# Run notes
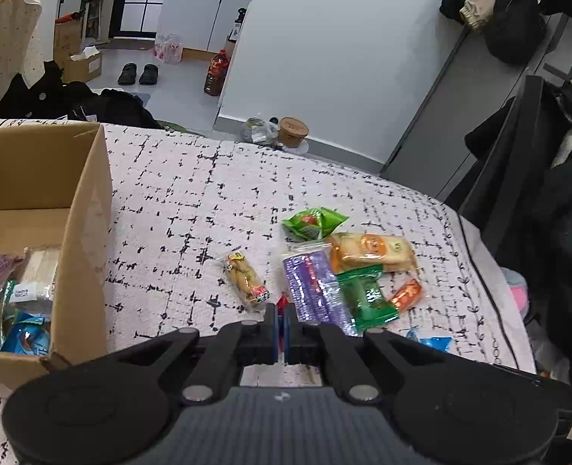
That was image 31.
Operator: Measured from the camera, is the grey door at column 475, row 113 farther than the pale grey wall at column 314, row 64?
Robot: no
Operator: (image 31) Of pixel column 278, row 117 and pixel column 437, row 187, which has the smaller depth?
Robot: pixel column 437, row 187
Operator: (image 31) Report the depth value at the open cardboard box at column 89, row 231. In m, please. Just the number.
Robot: 0.16
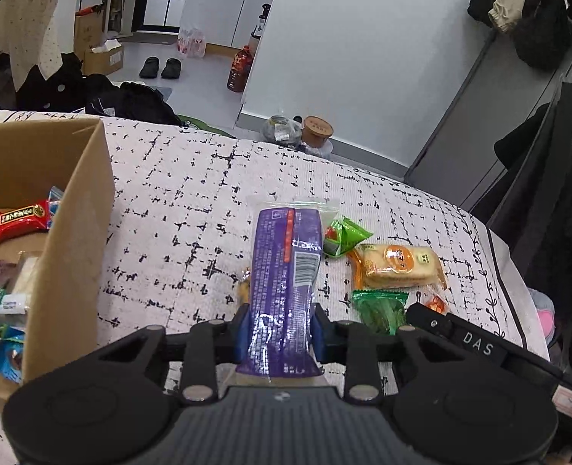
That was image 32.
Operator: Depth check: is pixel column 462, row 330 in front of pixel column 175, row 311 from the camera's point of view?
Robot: yes
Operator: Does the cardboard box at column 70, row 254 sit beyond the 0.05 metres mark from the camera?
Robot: yes
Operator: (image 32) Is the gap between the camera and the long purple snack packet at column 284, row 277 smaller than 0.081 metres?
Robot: no
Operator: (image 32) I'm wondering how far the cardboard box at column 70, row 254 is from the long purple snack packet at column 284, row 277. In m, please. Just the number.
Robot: 0.12
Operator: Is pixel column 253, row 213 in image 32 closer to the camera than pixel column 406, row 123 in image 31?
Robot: yes
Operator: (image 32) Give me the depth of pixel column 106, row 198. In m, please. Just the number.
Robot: 0.20
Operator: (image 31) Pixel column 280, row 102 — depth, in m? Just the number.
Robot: 1.25
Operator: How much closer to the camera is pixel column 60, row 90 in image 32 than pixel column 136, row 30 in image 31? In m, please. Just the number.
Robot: 1.22
